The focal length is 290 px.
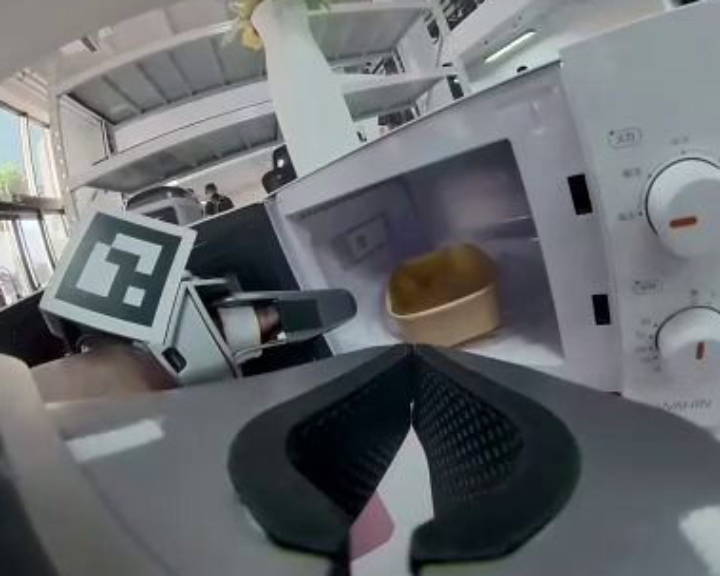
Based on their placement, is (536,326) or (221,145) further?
(221,145)

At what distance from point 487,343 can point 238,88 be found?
1996 mm

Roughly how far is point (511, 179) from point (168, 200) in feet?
4.345

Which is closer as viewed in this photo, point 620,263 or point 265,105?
point 620,263

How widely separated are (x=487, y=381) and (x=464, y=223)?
0.447m

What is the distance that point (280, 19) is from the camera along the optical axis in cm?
25.5

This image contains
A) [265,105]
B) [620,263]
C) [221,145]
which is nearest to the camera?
[620,263]

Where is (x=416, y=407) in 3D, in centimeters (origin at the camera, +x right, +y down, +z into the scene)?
(2.1, 4.7, 11.1)

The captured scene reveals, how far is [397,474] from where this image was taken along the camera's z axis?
0.234 m

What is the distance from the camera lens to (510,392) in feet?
0.249

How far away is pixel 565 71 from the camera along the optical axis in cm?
7.7

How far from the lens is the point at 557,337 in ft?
0.707

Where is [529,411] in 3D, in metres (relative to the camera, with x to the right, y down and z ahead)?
(0.042, 0.034, 0.067)

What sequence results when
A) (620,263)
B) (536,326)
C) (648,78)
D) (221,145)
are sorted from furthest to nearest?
(221,145), (536,326), (620,263), (648,78)

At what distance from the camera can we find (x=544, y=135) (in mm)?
119

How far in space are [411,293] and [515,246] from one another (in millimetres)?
177

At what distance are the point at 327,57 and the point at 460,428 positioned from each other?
2.050 metres

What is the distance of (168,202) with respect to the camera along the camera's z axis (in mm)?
1126

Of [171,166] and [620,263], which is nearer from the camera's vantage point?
[620,263]

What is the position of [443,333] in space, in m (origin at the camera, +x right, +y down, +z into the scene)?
(0.075, 0.044, 0.261)

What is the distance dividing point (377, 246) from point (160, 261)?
37.5 cm

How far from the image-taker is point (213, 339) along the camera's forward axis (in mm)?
141

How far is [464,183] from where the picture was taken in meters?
0.433
